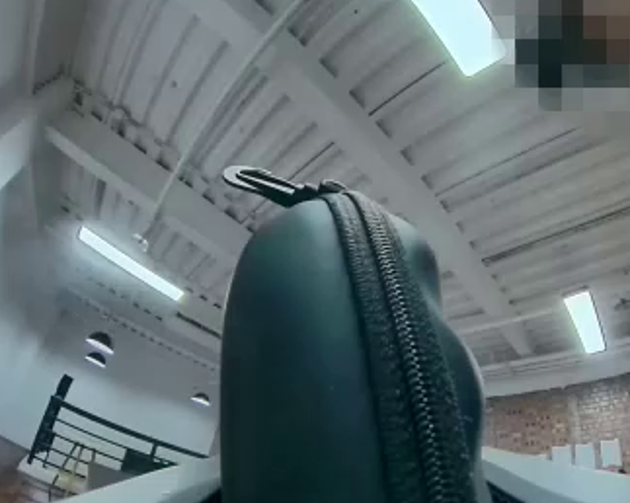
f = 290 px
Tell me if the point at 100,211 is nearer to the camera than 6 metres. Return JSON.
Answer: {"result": true}
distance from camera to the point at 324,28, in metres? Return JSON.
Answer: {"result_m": 1.50}
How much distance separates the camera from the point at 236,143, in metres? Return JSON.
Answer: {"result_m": 2.22}
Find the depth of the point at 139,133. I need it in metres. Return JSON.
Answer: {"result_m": 2.32}
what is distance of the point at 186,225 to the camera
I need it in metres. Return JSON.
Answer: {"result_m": 2.50}
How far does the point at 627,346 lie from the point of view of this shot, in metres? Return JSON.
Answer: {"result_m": 2.11}
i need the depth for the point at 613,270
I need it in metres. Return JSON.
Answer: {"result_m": 1.96}
